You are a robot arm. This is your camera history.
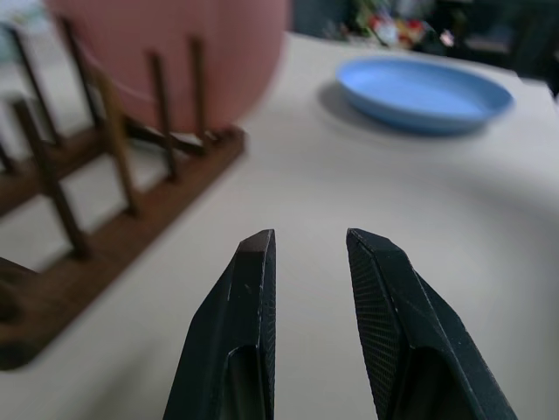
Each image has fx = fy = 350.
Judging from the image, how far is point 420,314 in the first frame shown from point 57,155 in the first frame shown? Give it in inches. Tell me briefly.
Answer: Somewhere around 11 in.
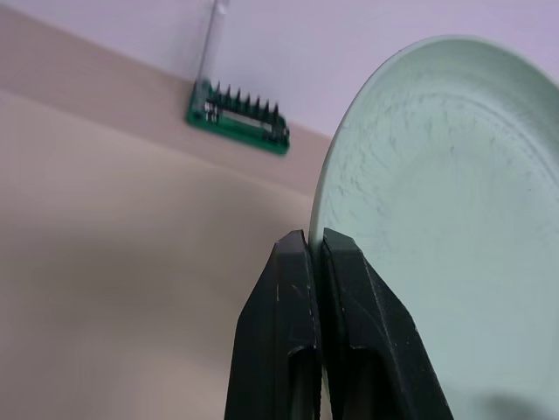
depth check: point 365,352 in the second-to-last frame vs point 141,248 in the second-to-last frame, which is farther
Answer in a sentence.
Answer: Point 141,248 in the second-to-last frame, it's more distant.
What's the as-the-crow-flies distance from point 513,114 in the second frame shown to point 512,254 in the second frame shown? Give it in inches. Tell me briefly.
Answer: roughly 3 in
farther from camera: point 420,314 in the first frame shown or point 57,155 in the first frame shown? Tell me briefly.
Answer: Point 57,155 in the first frame shown.
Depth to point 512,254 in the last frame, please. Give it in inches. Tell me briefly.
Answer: Maybe 6 in.
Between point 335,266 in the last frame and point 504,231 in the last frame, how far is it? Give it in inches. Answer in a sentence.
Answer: I get 5 in.
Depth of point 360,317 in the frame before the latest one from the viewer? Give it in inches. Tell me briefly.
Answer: 3 in, roughly.
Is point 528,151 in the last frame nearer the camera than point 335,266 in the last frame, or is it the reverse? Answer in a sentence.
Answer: It's point 335,266 in the last frame.
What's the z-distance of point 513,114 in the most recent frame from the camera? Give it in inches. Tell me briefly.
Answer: Somewhere near 7 in.
